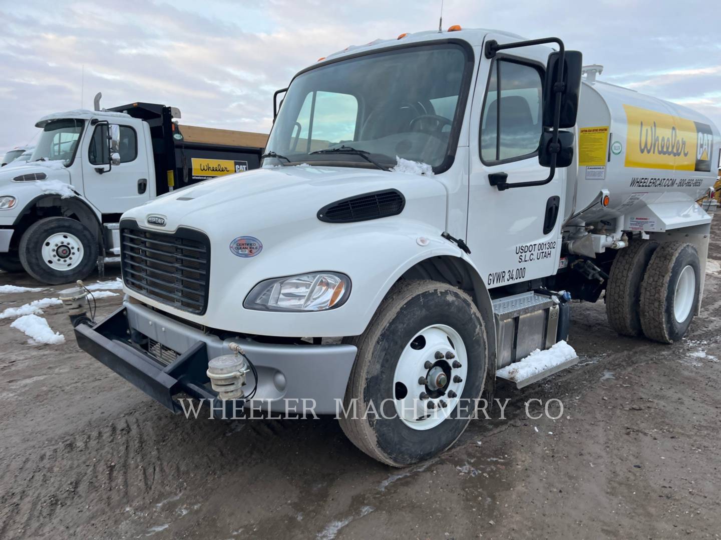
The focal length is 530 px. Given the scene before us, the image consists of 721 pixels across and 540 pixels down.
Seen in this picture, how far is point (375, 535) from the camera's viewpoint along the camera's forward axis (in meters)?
2.59

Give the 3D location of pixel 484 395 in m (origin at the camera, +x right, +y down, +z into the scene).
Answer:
(0.95, 0.96, 4.05)

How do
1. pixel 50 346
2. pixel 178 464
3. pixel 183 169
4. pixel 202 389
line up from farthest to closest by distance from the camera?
pixel 183 169 > pixel 50 346 > pixel 178 464 > pixel 202 389

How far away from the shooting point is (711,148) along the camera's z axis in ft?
20.0

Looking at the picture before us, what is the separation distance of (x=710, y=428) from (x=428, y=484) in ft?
7.52

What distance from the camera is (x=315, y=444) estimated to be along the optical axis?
3.47 meters

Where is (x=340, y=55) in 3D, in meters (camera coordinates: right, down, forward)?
(-0.16, -1.66, 4.09)

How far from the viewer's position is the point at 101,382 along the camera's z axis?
179 inches

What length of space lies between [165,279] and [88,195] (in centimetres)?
701

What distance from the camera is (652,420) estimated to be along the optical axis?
3938mm

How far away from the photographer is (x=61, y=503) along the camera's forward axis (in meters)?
2.88

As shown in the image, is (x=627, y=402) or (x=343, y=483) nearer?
(x=343, y=483)

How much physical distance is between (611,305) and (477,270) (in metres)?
3.19

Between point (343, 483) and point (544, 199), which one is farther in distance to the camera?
point (544, 199)

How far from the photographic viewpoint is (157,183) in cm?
1006

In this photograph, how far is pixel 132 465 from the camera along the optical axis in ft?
10.6

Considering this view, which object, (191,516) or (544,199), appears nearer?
(191,516)

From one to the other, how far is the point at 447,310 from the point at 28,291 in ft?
24.6

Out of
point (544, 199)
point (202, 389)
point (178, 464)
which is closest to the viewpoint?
point (202, 389)

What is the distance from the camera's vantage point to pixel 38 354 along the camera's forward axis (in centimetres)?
531

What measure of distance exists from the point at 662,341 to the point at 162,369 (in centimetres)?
521

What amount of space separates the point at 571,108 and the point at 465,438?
2236 millimetres

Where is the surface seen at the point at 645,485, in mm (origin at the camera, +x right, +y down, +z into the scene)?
(1649, 1249, 3061)
